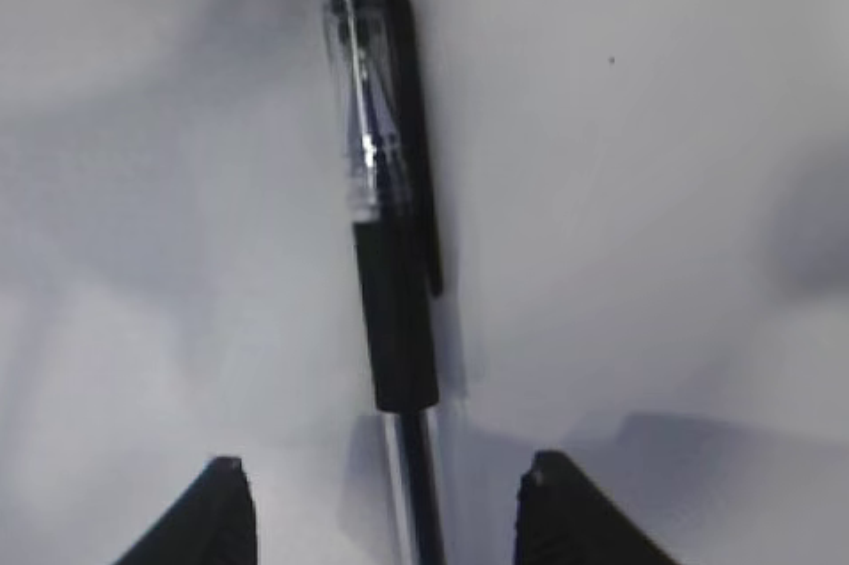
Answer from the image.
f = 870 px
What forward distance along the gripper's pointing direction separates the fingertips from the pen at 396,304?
The pen at 396,304 is 2.1 cm ahead.
